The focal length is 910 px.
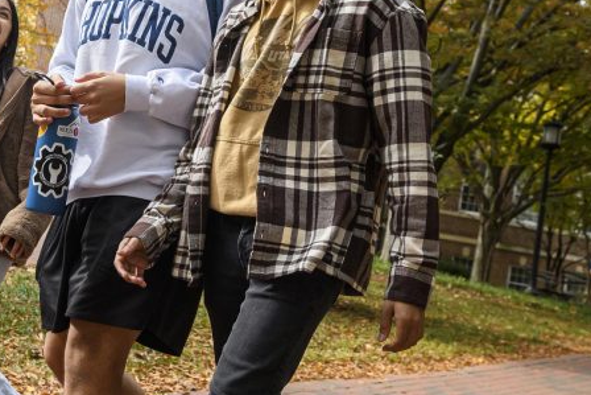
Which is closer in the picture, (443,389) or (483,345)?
(443,389)

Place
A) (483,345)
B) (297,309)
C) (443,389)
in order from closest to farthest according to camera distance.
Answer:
(297,309)
(443,389)
(483,345)

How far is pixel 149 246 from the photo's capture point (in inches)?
98.0

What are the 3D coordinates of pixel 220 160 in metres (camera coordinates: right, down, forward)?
(-0.21, -0.10, 2.54)

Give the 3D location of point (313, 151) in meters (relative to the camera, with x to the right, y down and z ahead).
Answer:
(0.04, -0.12, 2.39)

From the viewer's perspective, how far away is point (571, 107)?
78.1 ft

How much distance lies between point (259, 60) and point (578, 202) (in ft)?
107

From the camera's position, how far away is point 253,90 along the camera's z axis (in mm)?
2530

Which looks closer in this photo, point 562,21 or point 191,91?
point 191,91

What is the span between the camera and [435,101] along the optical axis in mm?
13921

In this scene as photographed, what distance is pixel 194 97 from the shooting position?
274 cm

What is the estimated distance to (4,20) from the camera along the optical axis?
3.75 m

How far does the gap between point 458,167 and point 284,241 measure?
2939 cm

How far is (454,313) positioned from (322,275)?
14.4 metres

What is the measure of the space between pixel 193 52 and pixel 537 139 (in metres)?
24.4

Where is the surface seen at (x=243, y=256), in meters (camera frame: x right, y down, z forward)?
(-0.14, 0.16, 2.47)

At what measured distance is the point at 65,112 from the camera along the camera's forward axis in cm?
263

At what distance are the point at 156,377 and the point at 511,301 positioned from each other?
16.4 m

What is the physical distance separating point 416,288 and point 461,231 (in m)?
44.6

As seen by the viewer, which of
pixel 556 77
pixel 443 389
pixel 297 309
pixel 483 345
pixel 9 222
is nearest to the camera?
pixel 297 309

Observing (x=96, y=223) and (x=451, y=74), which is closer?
(x=96, y=223)

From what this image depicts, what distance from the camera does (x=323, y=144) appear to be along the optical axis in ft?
7.84

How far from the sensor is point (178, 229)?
2583 millimetres
